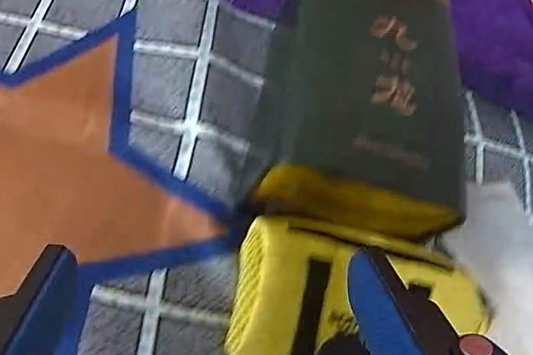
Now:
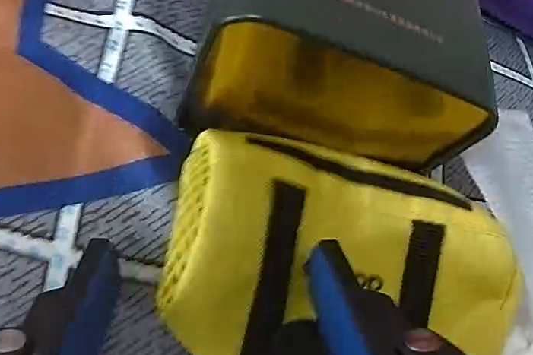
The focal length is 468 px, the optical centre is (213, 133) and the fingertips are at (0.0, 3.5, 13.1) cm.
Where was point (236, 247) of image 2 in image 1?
[282, 305]
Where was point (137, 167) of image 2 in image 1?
[207, 243]
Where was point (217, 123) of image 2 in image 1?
[266, 208]
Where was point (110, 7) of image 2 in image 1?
[181, 114]
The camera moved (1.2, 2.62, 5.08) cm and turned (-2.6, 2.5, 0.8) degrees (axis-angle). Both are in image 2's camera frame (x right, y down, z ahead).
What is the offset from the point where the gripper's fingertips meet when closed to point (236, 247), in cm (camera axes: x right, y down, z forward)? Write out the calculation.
Match in image 1: (282, 305)
Lens distortion: too large to triangulate
Depth by eye: about 11.1 cm
Right of the camera = (x - centre x) * depth / focal length = (236 - 213) * 11.1 / 468 = 0.5 cm
Down from the camera = (y - centre y) * depth / focal length = (247 - 133) * 11.1 / 468 = 2.7 cm
From the fingertips = (right, down, depth) - fingertips = (0.5, 2.7, 11.1) - (0.0, 3.5, 13.1) = (0.5, -0.8, -2.0) cm
Between the fingers? maybe
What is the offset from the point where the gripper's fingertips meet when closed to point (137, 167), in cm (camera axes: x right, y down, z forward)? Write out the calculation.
Match in image 1: (207, 243)
Lens distortion: small
Without the rotation = (207, 243) rotated by (2.6, -2.5, -0.8) degrees = (188, 221)
Disparity in y = 221 - 167 = 54 px
Pixels from centre = 221 - 133 = 88 px
Depth = (focal length * move down - pixels from centre * move ahead) / disparity = (468 * 2.62 - 88 * 5.08) / 54 = (1226.16 - 447.04) / 54 = 779.12 / 54 = 14.4 cm
Right of the camera = (x - centre x) * depth / focal length = (137 - 213) * 14.4 / 468 = -2.3 cm
Down from the camera = (y - centre y) * depth / focal length = (167 - 133) * 14.4 / 468 = 1.0 cm
From the fingertips = (right, down, depth) - fingertips = (-2.3, 1.0, 14.4) - (0.0, 3.5, 13.1) = (-2.3, -2.5, 1.3) cm
Between the fingers? no
